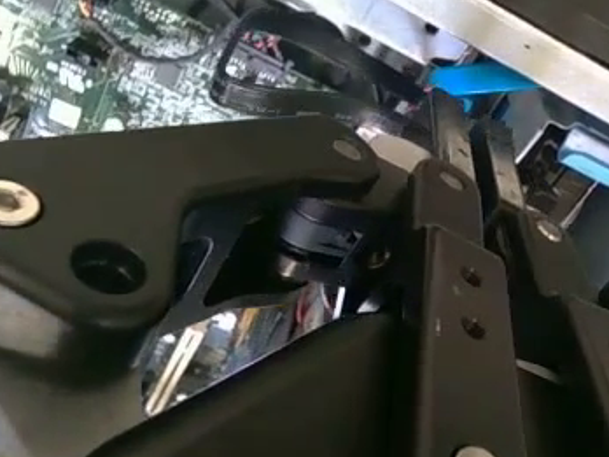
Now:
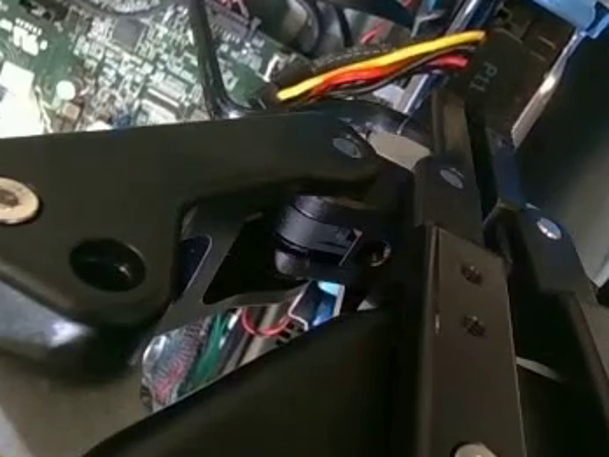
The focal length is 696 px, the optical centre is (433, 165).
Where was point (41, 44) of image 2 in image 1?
[86, 83]
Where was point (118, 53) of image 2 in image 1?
[159, 90]
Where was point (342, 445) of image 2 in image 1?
on the gripper
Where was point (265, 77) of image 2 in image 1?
hidden
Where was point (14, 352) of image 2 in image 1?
on the gripper
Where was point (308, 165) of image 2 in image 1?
on the gripper
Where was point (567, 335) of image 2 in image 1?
on the gripper
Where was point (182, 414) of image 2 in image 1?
on the gripper
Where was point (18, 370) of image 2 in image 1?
on the gripper
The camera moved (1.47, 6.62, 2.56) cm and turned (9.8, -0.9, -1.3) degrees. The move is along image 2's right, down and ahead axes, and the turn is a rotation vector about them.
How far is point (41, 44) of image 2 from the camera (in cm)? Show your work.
Same point in image 1: (86, 83)
Lens distortion: small
Without the rotation = (86, 83) rotated by (-9.8, 0.9, 1.3) degrees = (102, 195)
Parallax in y = 195 - 44 = 151 px
Pixels from centre = 195 - 165 = 30 px
Depth = (focal length · move down - pixels from centre · move ahead) / parallax = (696 · 6.62 - 30 · 2.56) / 151 = (4607.52 - 76.8) / 151 = 4530.72 / 151 = 30.0 cm
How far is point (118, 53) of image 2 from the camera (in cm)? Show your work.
Same point in image 1: (159, 90)
Lens distortion: small
Without the rotation = (159, 90) rotated by (-9.8, 0.9, 1.3) degrees = (173, 203)
Parallax in y = 203 - 53 = 150 px
Pixels from centre = 203 - 165 = 38 px
Depth = (focal length · move down - pixels from centre · move ahead) / parallax = (696 · 6.62 - 38 · 2.56) / 150 = (4607.52 - 97.28) / 150 = 4510.24 / 150 = 30.1 cm
